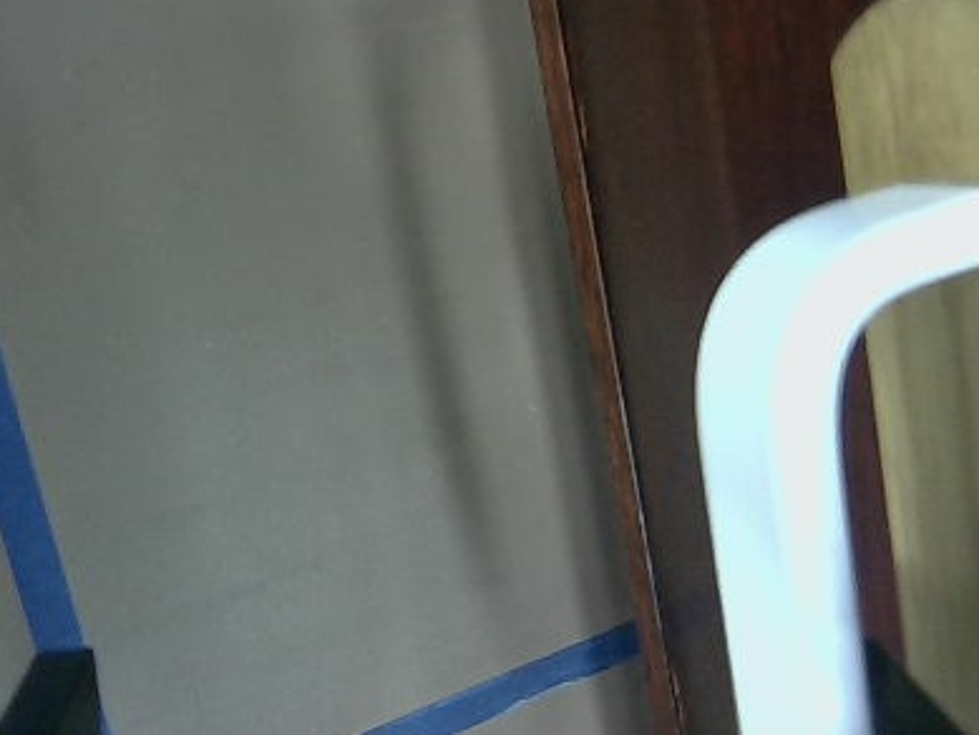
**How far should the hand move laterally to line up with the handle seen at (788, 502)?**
Estimate: 1.4 in to the right.

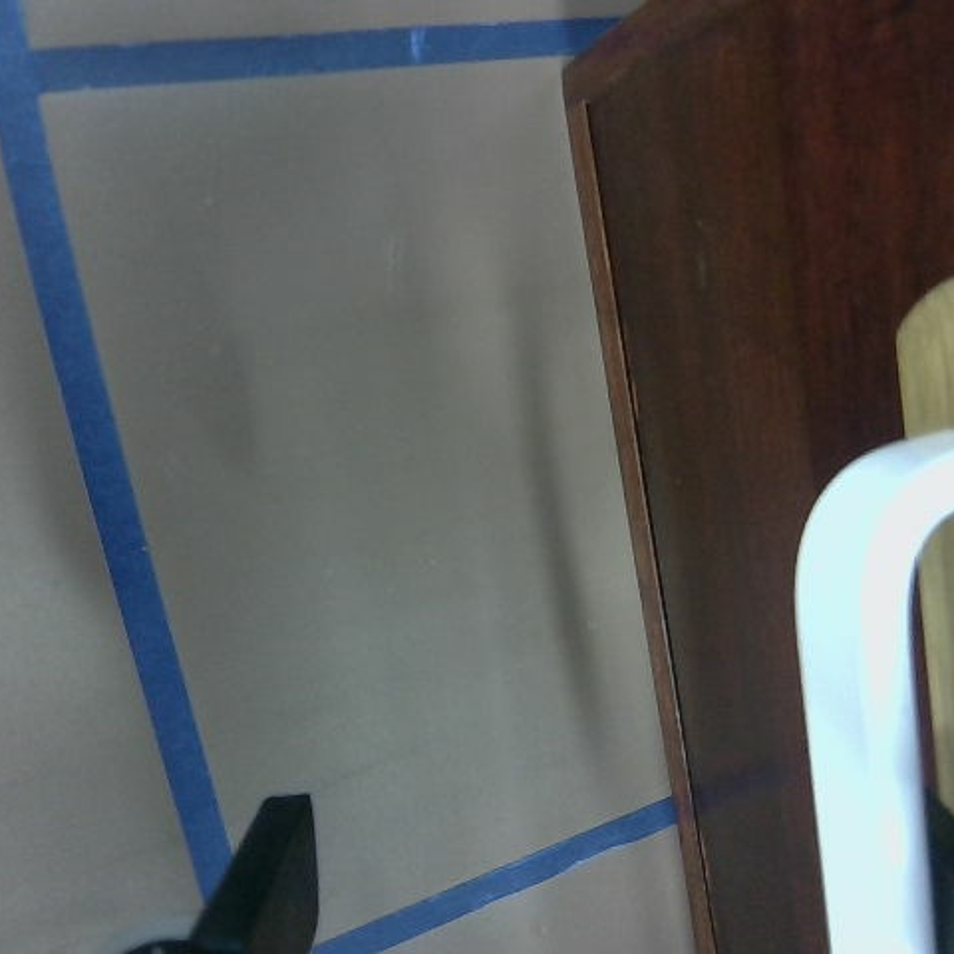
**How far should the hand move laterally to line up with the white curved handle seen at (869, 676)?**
Estimate: 1.5 in to the right.

